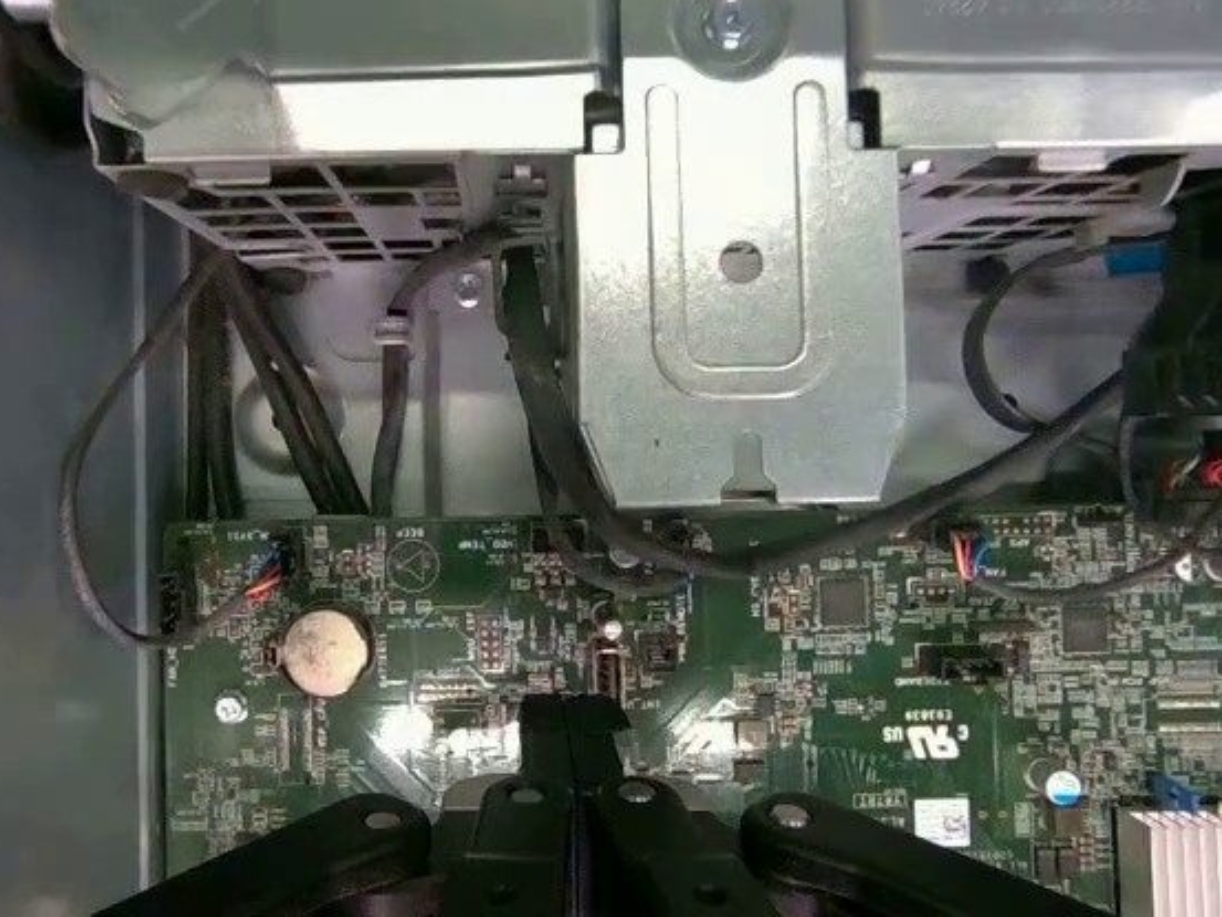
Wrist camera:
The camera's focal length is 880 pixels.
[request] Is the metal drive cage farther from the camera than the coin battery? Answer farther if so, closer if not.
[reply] closer
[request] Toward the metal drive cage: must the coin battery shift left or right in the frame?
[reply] right
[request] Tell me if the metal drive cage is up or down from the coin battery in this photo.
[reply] up
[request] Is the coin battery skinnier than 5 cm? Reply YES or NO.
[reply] YES
